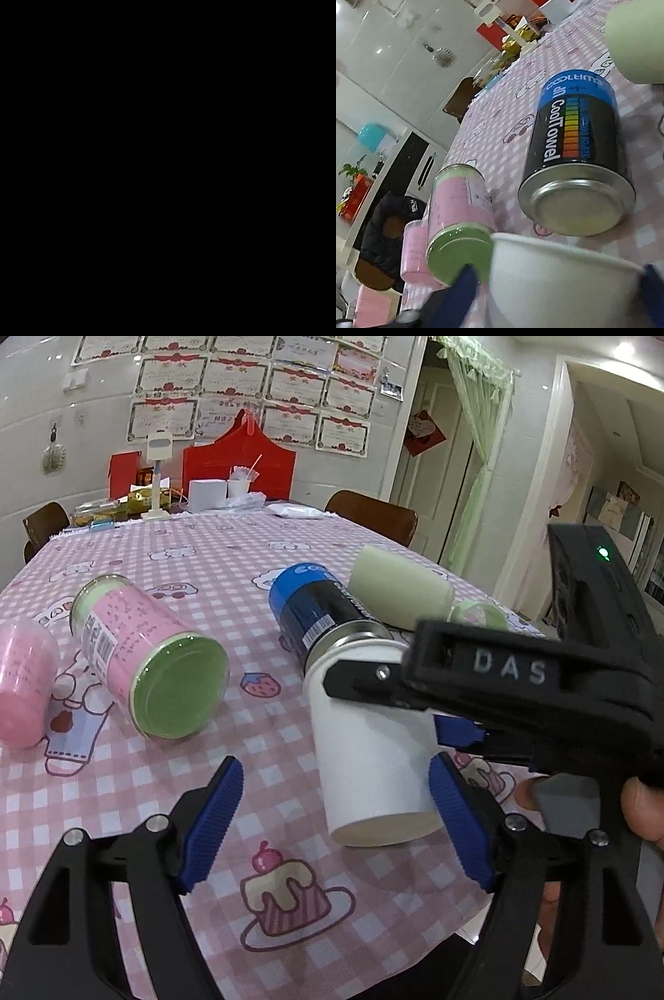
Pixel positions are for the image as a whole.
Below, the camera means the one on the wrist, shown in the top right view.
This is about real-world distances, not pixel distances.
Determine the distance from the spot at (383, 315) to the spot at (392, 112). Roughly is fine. Around 174 centimetres.
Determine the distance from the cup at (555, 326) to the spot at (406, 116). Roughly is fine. Around 169 centimetres.
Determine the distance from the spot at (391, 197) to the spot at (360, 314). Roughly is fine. Around 149 centimetres.
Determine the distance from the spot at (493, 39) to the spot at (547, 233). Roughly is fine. Around 109 centimetres.
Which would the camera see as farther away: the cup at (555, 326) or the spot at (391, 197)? That's the spot at (391, 197).
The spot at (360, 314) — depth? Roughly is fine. Approximately 165 centimetres.
